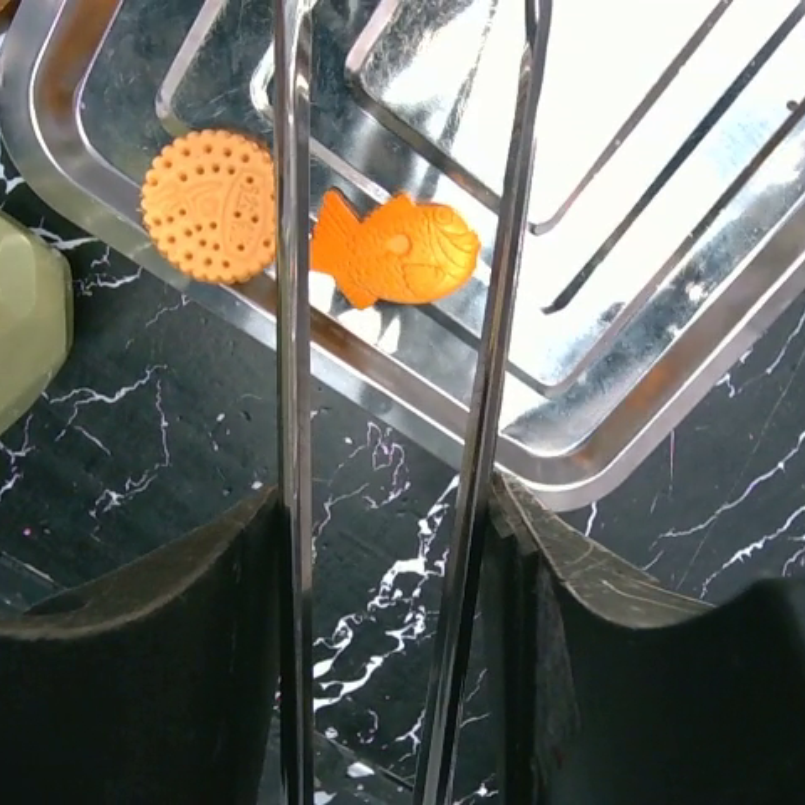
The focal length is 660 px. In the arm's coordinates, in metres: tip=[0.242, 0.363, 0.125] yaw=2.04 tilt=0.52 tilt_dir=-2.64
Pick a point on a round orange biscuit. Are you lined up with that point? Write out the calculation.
Round orange biscuit: at (210, 183)
Spot straight below the gripper: (402, 351)
Error right in the picture ≈ -0.060 m
Error up in the picture ≈ 0.060 m
Picture right, in the arm's axes = (cos(yaw), sin(yaw)) = (cos(2.04), sin(2.04)) = (-0.452, 0.892)
Picture up, in the arm's axes = (-sin(yaw), cos(yaw)) = (-0.892, -0.452)
Move = error right × picture right + error up × picture up = -0.060 × (-0.452, 0.892) + 0.060 × (-0.892, -0.452) = (-0.026, -0.081) m
Goal = tip + move = (0.242, 0.363) + (-0.026, -0.081) = (0.216, 0.282) m
Length of the move = √((-0.026)² + (-0.081)²) = 0.085 m
Lined up (within 0.02 m)? 0.085 ≥ 0.02, so no
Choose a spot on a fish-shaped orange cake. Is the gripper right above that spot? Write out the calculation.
Fish-shaped orange cake: at (411, 252)
Spot straight below the gripper: (402, 351)
Error right in the picture ≈ 0.003 m
Error up in the picture ≈ 0.040 m
Picture right, in the arm's axes = (cos(yaw), sin(yaw)) = (cos(2.04), sin(2.04)) = (-0.452, 0.892)
Picture up, in the arm's axes = (-sin(yaw), cos(yaw)) = (-0.892, -0.452)
Move = error right × picture right + error up × picture up = 0.003 × (-0.452, 0.892) + 0.040 × (-0.892, -0.452) = (-0.037, -0.015) m
Goal = tip + move = (0.242, 0.363) + (-0.037, -0.015) = (0.205, 0.348) m
Length of the move = √((-0.037)² + (-0.015)²) = 0.040 m
Lined up (within 0.02 m)? 0.040 ≥ 0.02, so no
